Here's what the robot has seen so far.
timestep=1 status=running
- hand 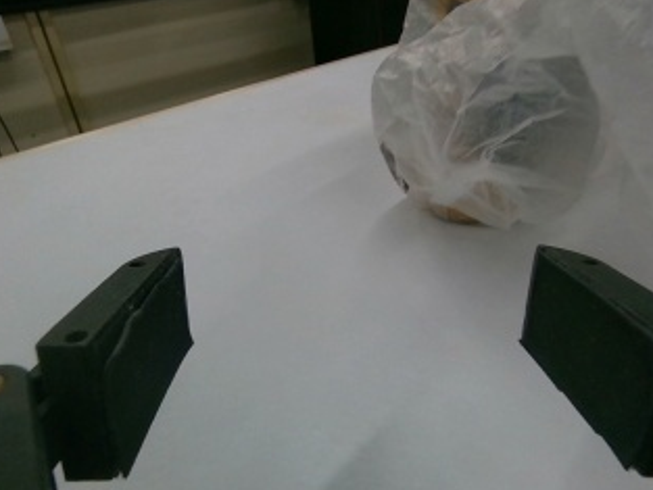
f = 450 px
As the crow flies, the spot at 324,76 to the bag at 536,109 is 36cm.
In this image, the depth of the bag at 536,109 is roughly 19cm.
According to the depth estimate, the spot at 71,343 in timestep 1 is 6cm from the camera.
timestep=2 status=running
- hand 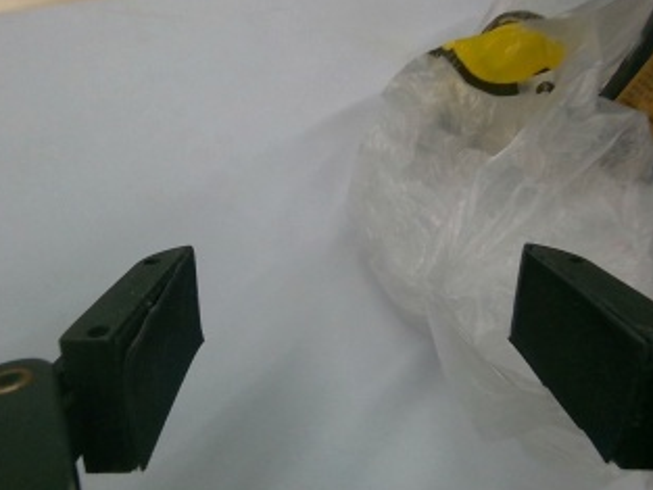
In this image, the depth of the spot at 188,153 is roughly 22cm.
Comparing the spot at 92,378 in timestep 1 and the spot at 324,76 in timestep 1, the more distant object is the spot at 324,76 in timestep 1.
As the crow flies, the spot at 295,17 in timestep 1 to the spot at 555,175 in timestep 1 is 200cm.
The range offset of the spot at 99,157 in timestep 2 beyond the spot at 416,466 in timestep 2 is 6cm.
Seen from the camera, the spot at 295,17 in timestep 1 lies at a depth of 194cm.
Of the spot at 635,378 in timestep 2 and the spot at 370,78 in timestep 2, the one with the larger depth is the spot at 370,78 in timestep 2.
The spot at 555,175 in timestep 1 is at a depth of 21cm.
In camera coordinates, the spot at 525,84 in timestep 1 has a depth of 18cm.
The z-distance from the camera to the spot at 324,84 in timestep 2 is 28cm.
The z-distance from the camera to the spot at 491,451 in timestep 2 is 16cm.
